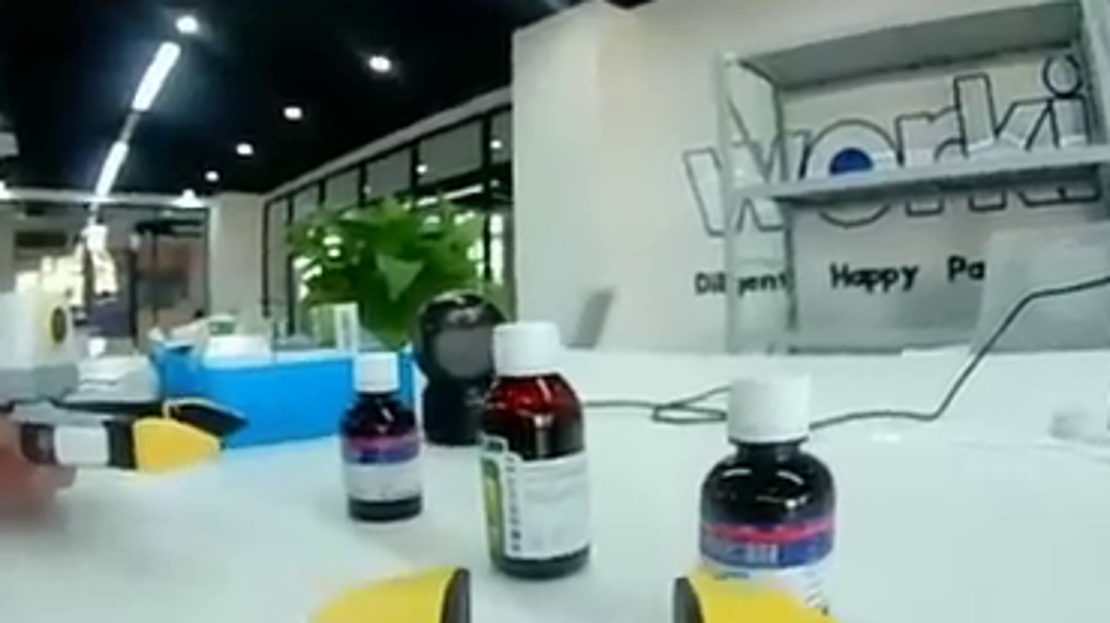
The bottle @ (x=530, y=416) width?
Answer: About 1.7 inches.
